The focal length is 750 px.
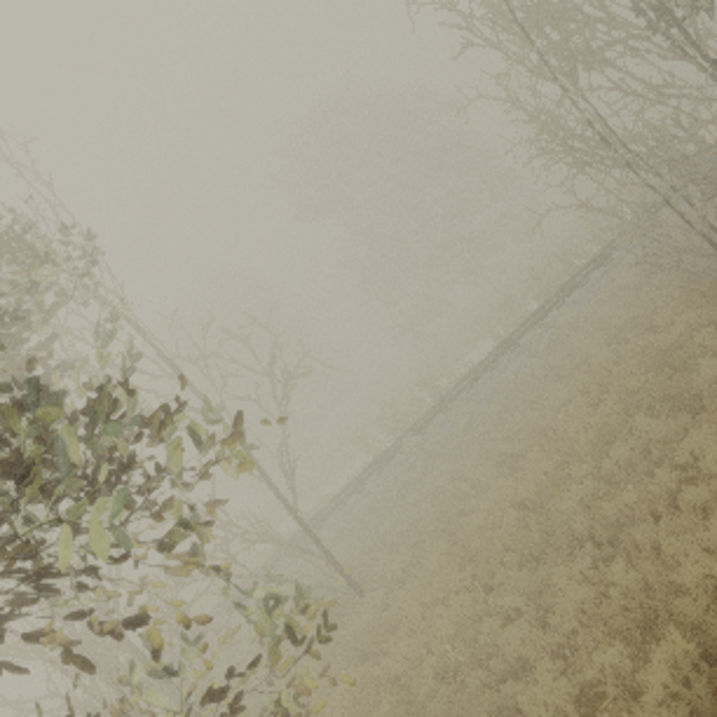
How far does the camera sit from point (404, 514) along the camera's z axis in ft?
64.8

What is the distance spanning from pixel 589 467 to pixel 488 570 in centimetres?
228

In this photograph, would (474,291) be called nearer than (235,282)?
No

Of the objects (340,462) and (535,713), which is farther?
(340,462)

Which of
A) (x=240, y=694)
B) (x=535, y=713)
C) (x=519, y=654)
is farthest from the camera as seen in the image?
(x=519, y=654)

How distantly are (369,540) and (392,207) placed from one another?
3112 cm

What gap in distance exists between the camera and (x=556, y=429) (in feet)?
50.2

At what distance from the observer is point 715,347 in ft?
40.0

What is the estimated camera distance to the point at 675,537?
8.36 metres

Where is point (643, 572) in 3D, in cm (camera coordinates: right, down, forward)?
(294, 211, 832)

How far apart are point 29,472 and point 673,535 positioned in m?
8.05

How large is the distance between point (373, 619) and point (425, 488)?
224 inches

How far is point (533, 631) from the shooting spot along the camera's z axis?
961 centimetres

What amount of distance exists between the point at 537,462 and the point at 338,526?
1257 cm

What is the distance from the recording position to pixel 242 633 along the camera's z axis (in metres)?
24.3

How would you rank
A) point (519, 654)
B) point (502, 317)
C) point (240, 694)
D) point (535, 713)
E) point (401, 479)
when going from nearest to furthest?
point (240, 694) < point (535, 713) < point (519, 654) < point (401, 479) < point (502, 317)

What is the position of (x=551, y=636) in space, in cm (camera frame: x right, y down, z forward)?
(222, 305, 936)

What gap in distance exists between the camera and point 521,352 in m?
23.7

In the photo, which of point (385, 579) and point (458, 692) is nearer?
point (458, 692)
